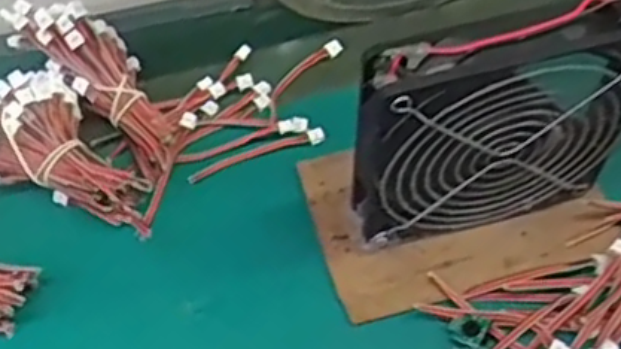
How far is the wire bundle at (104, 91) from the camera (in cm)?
47.0
